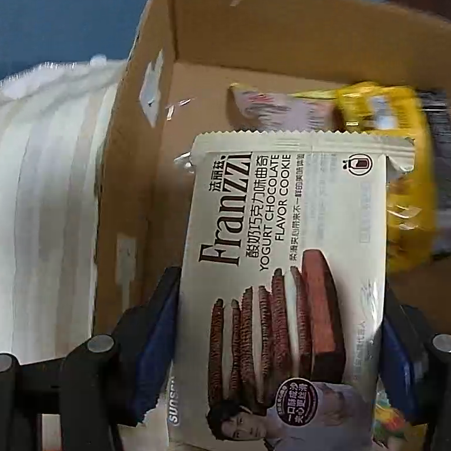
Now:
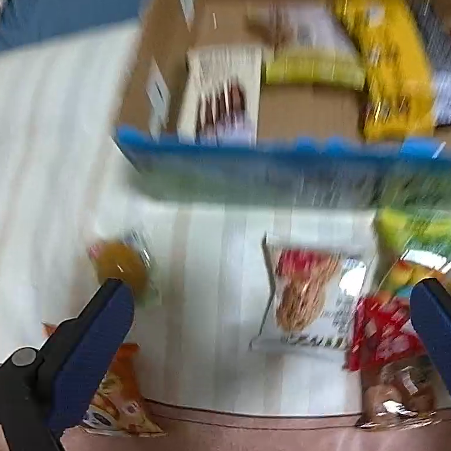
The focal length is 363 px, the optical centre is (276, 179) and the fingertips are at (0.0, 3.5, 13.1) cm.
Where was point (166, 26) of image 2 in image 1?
[127, 148]
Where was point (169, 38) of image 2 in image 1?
[132, 159]
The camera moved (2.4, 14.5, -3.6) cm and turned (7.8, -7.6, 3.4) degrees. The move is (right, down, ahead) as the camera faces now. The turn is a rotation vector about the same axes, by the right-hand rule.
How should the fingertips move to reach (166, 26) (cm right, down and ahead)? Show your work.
Same point in image 1: (127, 148)
Lens distortion: too large to triangulate
Estimated depth ~ 27.7 cm
Right of the camera ~ -9.3 cm
Down from the camera ~ -12.9 cm
From the fingertips = (right, down, depth) - fingertips = (-9.3, -12.9, 27.7) - (0.0, 3.5, 13.1) = (-9.3, -16.4, 14.6) cm
If I closed now, would that point be between the fingertips? no
